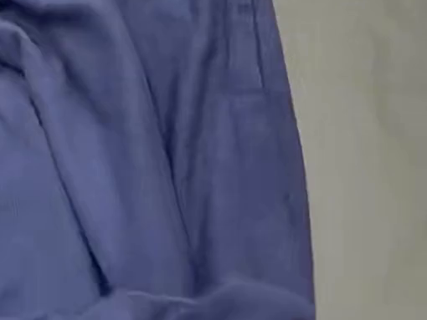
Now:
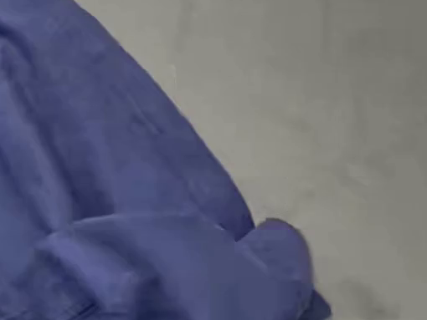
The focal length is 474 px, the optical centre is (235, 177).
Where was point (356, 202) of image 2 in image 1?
out of view
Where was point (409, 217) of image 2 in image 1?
out of view
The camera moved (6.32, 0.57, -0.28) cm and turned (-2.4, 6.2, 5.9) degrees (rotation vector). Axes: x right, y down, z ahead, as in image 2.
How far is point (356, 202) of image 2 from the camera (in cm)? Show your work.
Same point in image 1: out of view, so can't triangulate
Depth: about 19.0 cm
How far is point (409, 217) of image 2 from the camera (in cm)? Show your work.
Same point in image 1: out of view, so can't triangulate
Depth: about 18.5 cm
